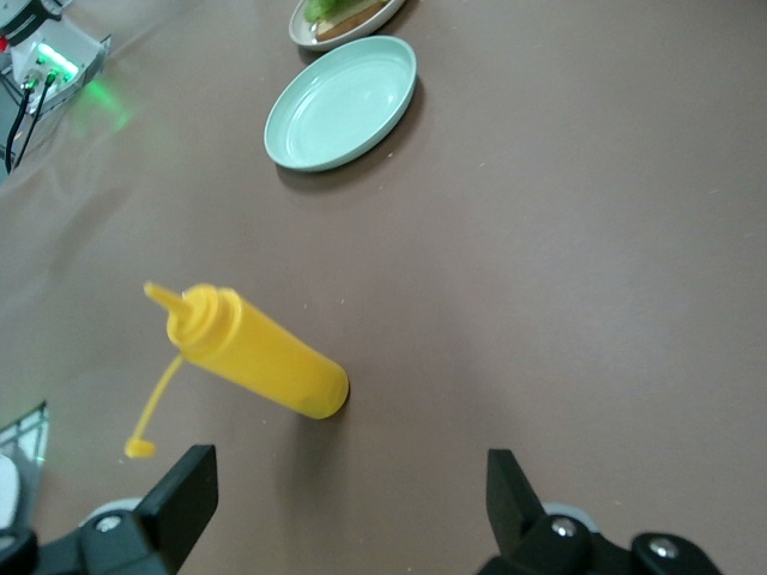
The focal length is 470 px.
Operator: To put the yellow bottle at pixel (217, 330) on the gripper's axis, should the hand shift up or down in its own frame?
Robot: Up.
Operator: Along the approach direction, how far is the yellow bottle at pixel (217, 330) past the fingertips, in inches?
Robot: Roughly 3.9 in.
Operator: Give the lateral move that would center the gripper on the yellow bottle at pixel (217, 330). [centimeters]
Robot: Left: 8.3 cm.
